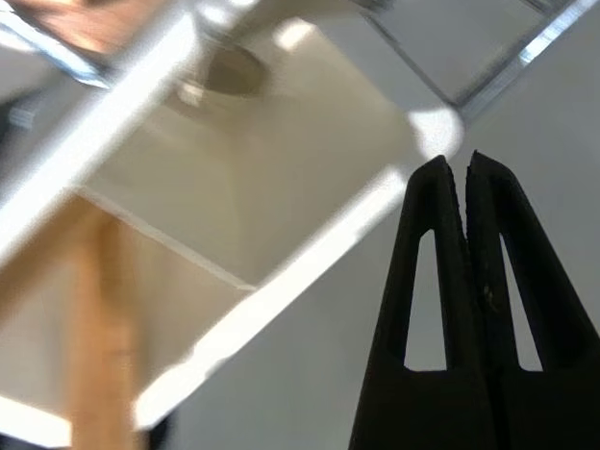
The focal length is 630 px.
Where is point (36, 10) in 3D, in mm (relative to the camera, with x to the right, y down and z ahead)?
(-57, -47, 148)

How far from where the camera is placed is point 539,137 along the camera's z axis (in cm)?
20.3

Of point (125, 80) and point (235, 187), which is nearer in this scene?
point (125, 80)

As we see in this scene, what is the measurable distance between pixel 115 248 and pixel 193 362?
0.058 metres

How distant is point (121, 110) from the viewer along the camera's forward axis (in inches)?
6.27

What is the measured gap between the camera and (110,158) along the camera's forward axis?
0.192 meters

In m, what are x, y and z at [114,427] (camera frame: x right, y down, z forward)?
(-0.055, 0.061, 0.203)

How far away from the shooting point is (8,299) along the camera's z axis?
0.207 metres

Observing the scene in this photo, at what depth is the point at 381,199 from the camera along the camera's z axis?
0.604 feet

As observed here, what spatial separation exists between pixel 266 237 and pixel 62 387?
8.1cm

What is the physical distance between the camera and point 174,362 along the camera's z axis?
0.207 m

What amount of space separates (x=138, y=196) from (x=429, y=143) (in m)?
0.084

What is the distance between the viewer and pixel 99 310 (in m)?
0.227

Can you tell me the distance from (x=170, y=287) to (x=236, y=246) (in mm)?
33

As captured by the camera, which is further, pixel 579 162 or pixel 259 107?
pixel 259 107

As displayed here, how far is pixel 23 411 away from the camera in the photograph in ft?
0.676

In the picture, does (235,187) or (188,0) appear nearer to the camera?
(188,0)

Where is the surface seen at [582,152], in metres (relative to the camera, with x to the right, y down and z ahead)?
(0.090, -0.023, 0.188)

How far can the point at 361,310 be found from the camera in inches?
9.05

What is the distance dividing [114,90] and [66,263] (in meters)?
0.098

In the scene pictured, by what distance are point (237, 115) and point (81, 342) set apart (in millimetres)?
106
